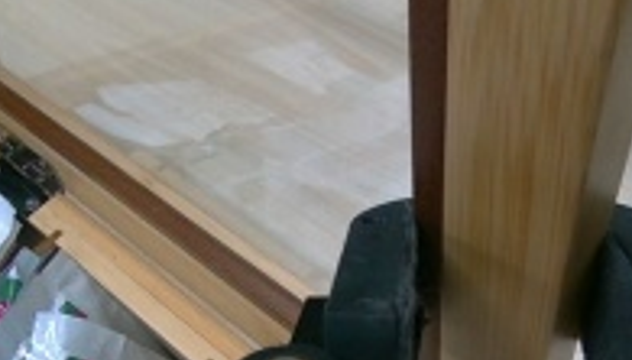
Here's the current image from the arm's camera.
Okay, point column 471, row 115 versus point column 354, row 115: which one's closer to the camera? Point column 471, row 115.
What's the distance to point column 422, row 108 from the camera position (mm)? Around 80 millimetres.
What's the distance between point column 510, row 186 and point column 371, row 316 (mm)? Around 22 millimetres.
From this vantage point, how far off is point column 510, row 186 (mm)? Roughly 77 millimetres from the viewpoint.
